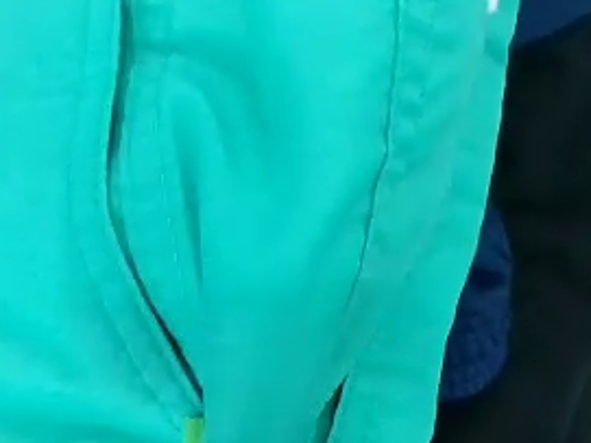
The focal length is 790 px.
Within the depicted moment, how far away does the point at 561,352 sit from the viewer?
257 mm

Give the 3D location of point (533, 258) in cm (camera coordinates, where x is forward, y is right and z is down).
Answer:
(25.8, 8.0, 1.2)

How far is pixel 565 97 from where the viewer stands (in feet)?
0.820

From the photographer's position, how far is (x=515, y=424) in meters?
0.254

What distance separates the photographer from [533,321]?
25.7cm

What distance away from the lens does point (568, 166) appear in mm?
255

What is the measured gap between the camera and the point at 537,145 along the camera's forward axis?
254mm

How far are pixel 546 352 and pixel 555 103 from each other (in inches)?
3.24

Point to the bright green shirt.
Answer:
(162, 125)

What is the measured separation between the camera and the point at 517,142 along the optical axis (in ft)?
0.835

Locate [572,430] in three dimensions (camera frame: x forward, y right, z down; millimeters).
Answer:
(268, 101, 75)

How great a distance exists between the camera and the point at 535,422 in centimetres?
25.5
